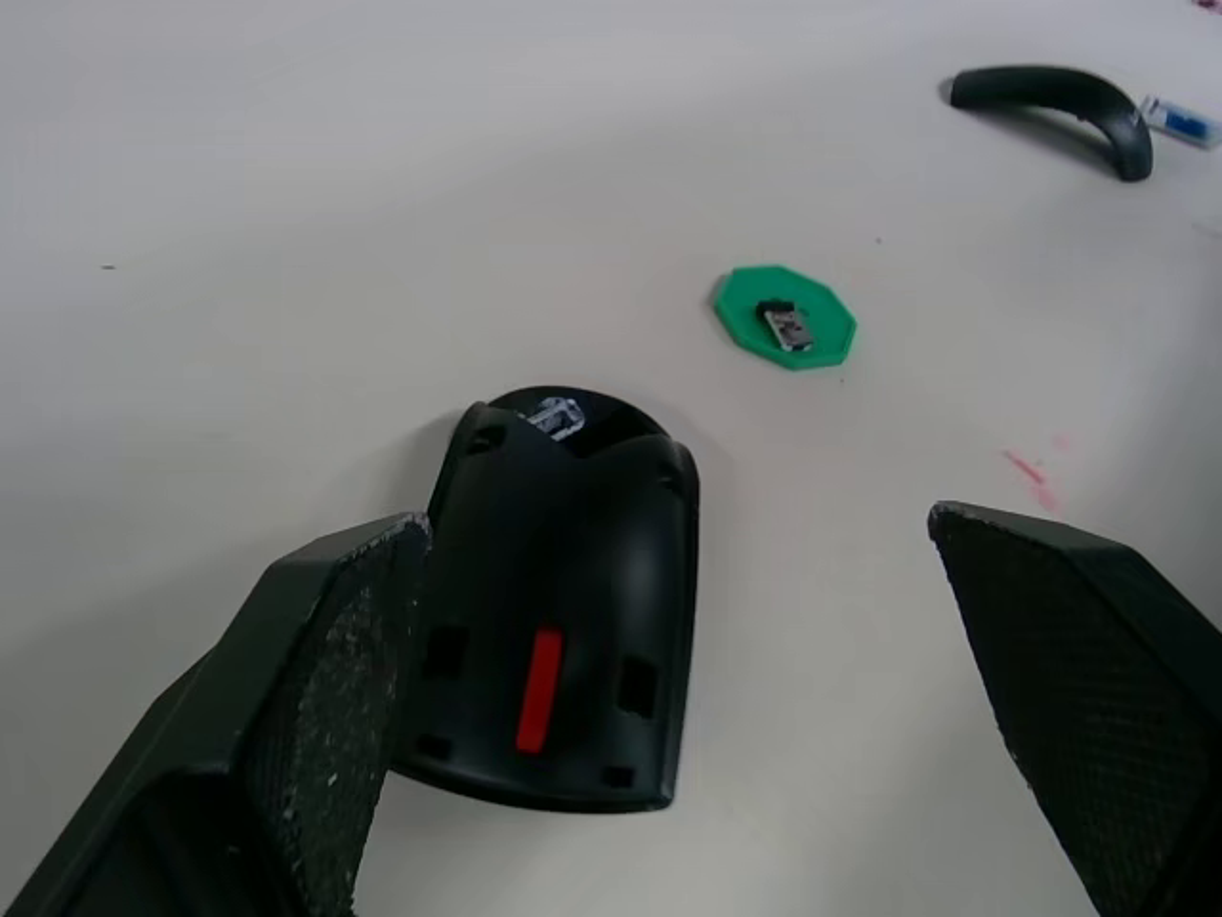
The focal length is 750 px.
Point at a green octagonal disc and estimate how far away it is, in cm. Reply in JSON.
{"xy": [745, 287], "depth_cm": 25.0}
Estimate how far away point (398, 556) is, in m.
0.092
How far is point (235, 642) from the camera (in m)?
0.065
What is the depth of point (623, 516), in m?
0.156
